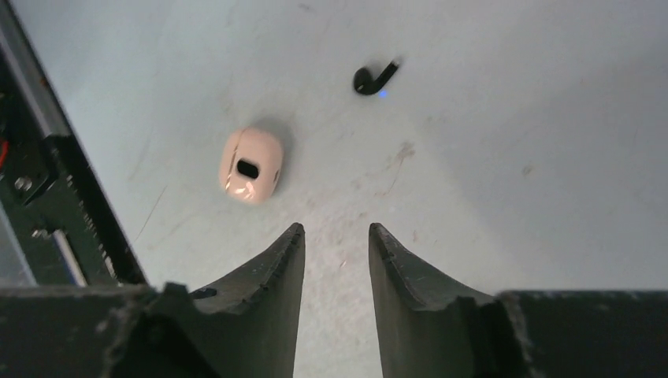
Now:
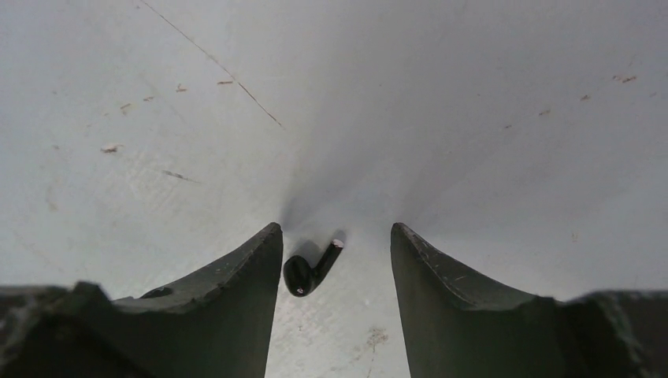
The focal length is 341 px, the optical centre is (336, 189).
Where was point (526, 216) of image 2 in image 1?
[542, 60]
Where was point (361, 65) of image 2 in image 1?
out of view
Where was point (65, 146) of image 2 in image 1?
out of view
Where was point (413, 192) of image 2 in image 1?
[457, 32]
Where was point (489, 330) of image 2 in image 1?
on the gripper
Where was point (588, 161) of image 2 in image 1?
[601, 18]
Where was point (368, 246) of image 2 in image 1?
[416, 71]
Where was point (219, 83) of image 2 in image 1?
out of view
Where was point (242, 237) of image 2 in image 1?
[333, 55]
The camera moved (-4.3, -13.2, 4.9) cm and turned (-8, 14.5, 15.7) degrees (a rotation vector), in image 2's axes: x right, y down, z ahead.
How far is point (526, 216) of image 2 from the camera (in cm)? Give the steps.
Match in image 1: (542, 60)
Lens distortion: small
Without the rotation = (542, 60) rotated by (8, -14.5, -15.7) degrees = (403, -21)
Parallax in y = -21 − 216 = -237 px
Pixels from centre = -21 − 189 = -210 px
Depth = (focal length × move down − pixels from centre × move ahead) ÷ parallax = (341 × (-13.2) − (-210) × 4.9) ÷ (-237) = (-4501.2 − (-1029)) ÷ (-237) = -3472.2 ÷ (-237) = 14.7 cm
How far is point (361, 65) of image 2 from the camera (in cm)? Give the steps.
Match in image 1: out of view, so can't triangulate
Estimated depth ≈ 13.3 cm
